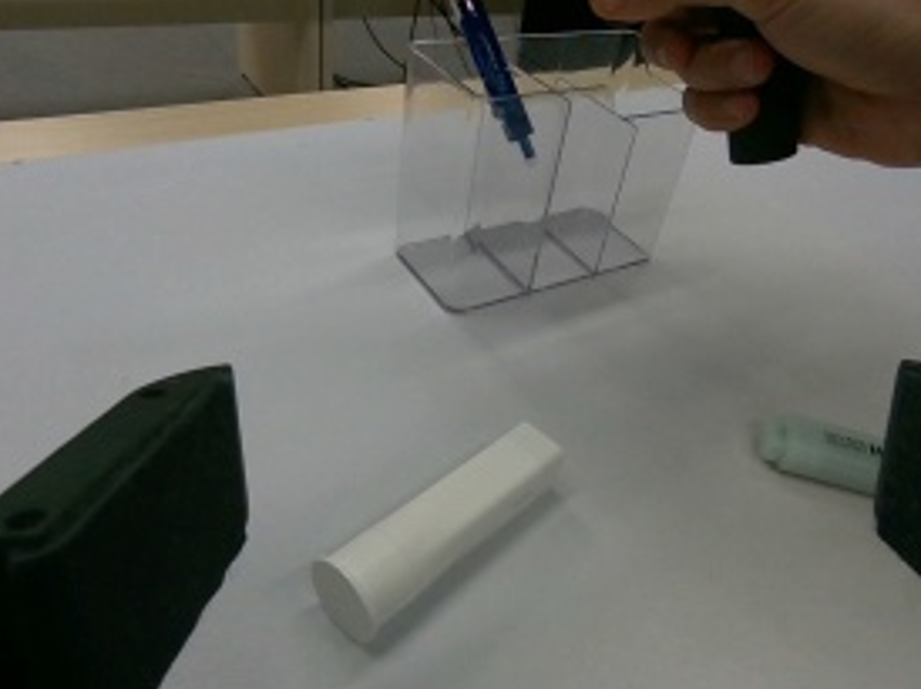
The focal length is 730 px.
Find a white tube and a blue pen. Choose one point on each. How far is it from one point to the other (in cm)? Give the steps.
White tube: at (371, 576), depth: about 19.7 cm
Blue pen: at (475, 31), depth: about 27.3 cm
Gap across the image: about 18.2 cm
Depth gap = 27.3 - 19.7 = 7.6 cm
Straight-line distance = sqrt(gap across the image^2 + depth gap^2) = sqrt(18.2^2 + 7.6^2) = 19.7 cm
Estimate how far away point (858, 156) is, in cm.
25.0
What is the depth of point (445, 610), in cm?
21.8
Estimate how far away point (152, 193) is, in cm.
37.0
